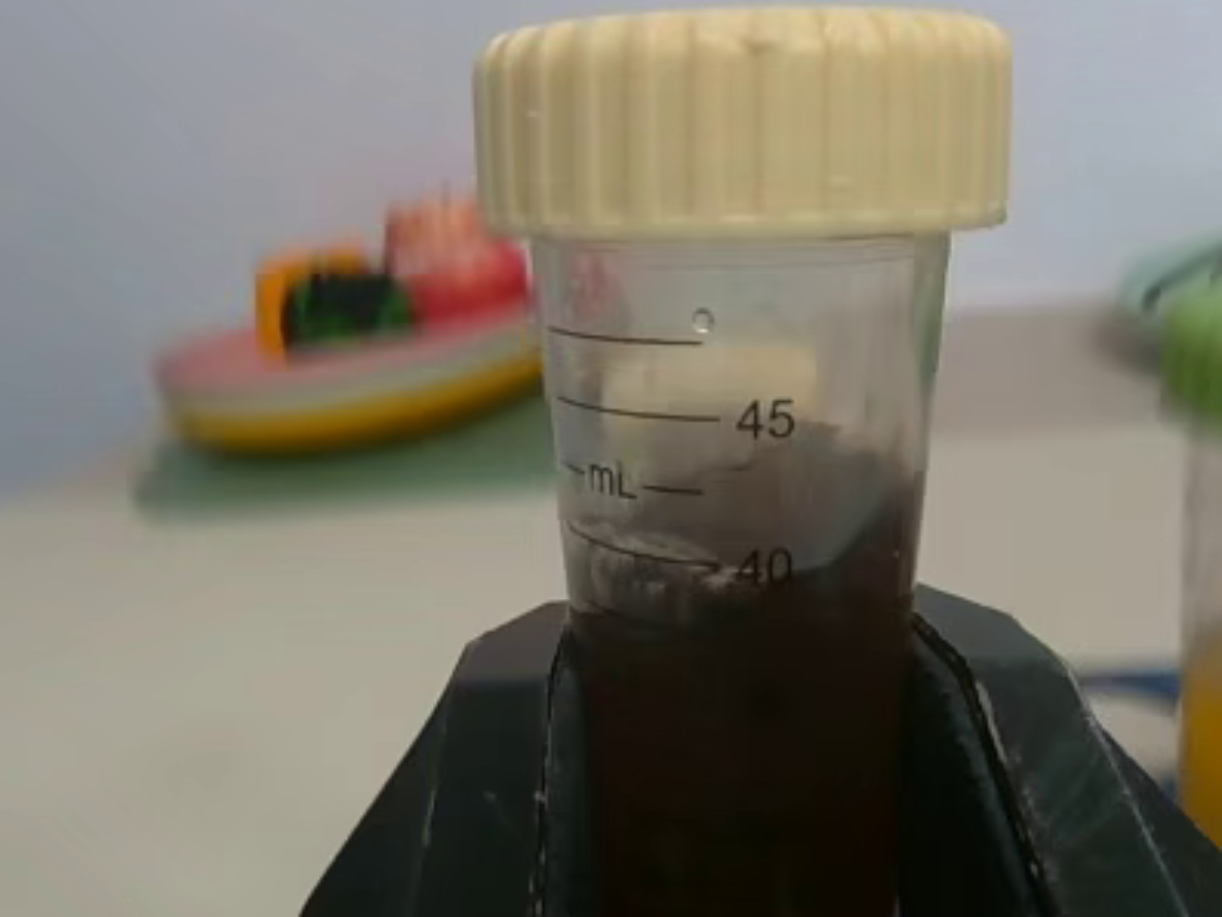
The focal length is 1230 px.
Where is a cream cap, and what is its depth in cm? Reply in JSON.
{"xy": [724, 121], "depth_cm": 6.6}
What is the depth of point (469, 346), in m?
0.538
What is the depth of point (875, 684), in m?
0.079
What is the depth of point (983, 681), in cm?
7.5
